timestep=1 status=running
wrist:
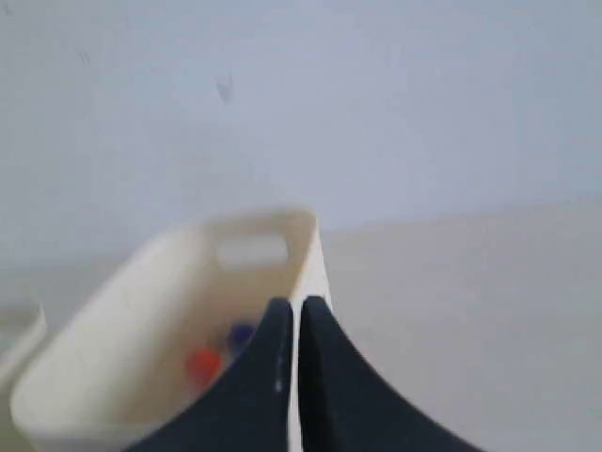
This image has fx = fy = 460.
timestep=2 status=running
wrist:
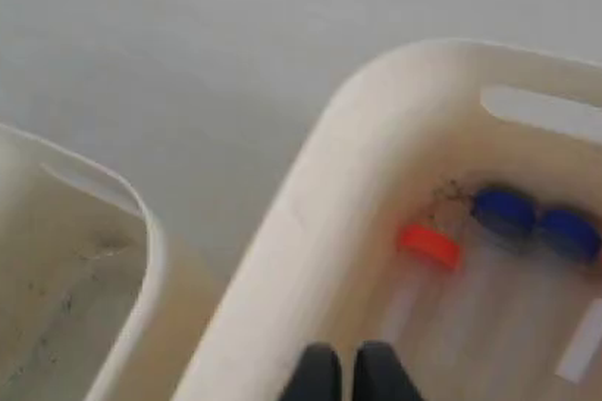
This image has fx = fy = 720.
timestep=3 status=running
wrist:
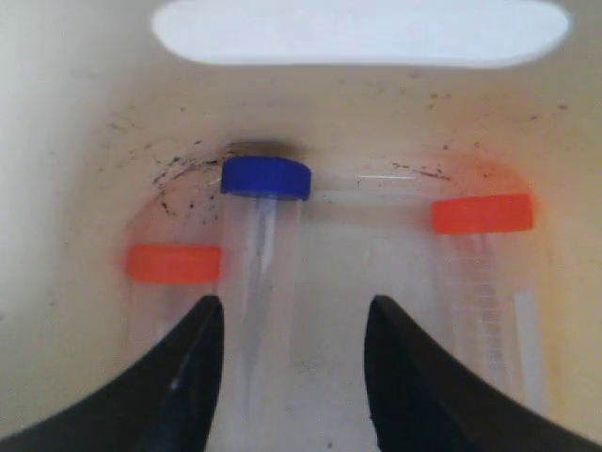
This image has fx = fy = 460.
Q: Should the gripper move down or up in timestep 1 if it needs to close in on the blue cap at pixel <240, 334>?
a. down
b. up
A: a
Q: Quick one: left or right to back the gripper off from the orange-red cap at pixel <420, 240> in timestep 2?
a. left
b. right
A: a
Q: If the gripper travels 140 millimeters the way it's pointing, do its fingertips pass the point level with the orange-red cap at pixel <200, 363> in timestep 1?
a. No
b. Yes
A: a
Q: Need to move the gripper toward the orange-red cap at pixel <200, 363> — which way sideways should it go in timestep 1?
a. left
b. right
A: a
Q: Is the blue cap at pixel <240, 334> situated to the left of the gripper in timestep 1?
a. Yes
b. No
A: a
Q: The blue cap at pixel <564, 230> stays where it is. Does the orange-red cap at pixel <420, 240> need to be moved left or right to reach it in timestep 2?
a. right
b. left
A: a
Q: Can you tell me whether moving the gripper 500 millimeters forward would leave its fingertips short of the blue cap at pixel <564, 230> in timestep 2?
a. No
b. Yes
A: a
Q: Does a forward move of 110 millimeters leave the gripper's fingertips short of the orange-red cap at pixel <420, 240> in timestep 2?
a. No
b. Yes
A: b
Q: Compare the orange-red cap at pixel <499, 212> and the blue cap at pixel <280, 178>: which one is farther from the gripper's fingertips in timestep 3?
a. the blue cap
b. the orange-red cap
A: b
